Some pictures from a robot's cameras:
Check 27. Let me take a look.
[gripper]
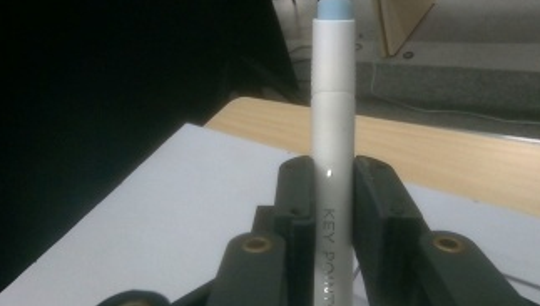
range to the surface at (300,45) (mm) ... 2144
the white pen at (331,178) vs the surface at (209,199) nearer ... white pen at (331,178)
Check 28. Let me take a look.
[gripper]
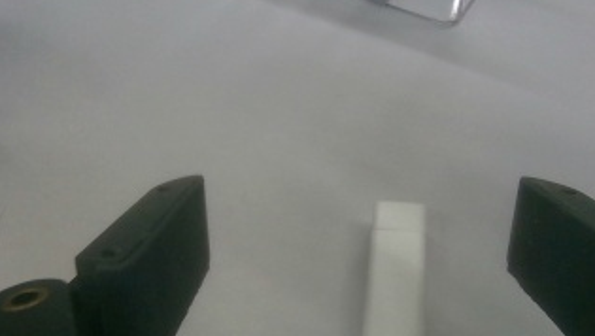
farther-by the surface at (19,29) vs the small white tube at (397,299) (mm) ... 140
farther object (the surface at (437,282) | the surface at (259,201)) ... surface at (259,201)
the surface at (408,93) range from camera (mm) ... 200
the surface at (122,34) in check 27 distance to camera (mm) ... 1201
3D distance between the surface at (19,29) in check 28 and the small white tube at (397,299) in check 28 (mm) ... 284
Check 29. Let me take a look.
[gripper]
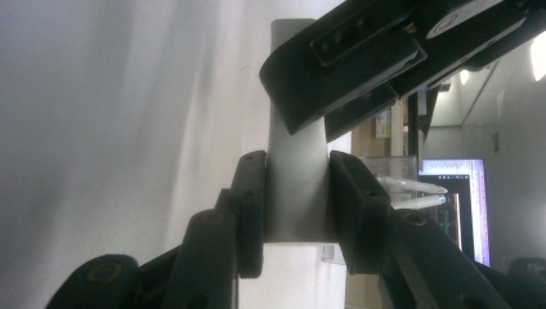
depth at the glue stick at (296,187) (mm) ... 82
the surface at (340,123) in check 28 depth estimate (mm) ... 197
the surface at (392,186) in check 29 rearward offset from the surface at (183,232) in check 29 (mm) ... 189
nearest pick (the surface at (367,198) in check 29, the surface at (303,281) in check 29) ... surface at (367,198) in check 29
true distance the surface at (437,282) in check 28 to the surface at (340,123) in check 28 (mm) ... 85
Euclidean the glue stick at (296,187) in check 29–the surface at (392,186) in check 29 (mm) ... 264
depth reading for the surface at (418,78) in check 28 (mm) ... 204
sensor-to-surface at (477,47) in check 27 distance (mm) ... 1567
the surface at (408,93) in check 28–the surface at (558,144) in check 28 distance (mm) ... 70
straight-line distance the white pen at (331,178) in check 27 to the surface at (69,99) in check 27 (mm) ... 1201
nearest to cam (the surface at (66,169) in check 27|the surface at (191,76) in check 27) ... surface at (66,169) in check 27
